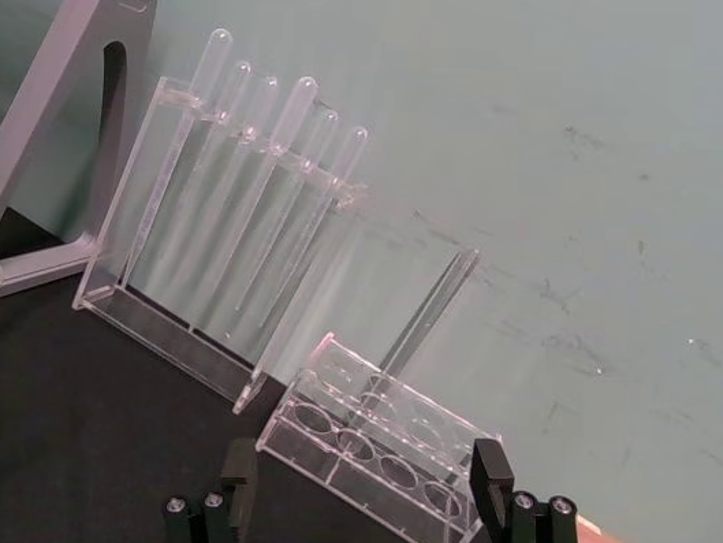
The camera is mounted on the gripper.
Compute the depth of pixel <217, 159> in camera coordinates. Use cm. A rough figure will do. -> 43 cm
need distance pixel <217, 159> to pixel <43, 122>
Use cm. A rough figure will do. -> 13 cm
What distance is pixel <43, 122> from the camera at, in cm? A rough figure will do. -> 32 cm
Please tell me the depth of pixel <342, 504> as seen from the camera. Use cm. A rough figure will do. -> 36 cm
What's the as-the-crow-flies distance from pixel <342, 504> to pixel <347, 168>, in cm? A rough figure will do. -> 23 cm
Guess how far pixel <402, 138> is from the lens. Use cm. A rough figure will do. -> 40 cm
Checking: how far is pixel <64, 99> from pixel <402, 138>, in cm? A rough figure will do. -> 23 cm
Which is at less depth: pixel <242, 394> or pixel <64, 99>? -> Pixel <64, 99>
